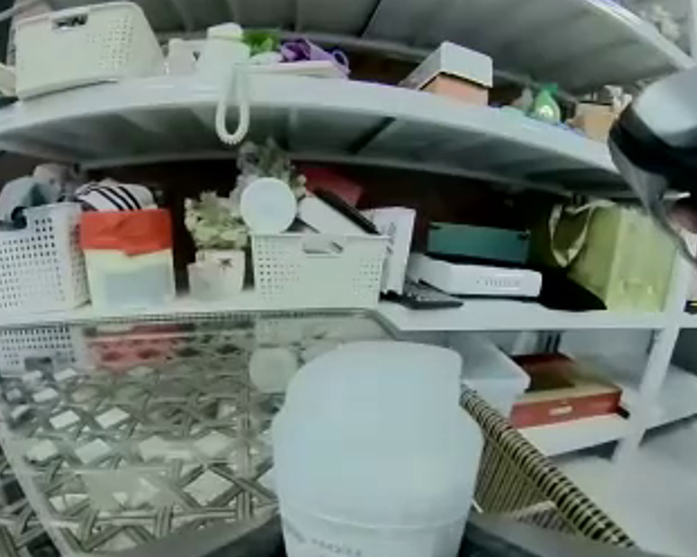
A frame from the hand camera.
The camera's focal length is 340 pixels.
Q: From this vantage point, how far off is pixel (x=376, y=113)?
A: 62.8 cm
Q: Please determine how far apart pixel (x=520, y=144) and pixel (x=563, y=115) are.
A: 101.6 cm
Q: I want to know how far pixel (x=520, y=144) is from the camera.
A: 70.3 cm
Q: How far into the scene is pixel (x=563, y=115), counting from the camera?
A: 137.7 cm
Q: What's the range from the camera to pixel (x=605, y=257)?
A: 82.5 cm
Q: Find the depth of pixel (x=149, y=254).
A: 62.1 cm
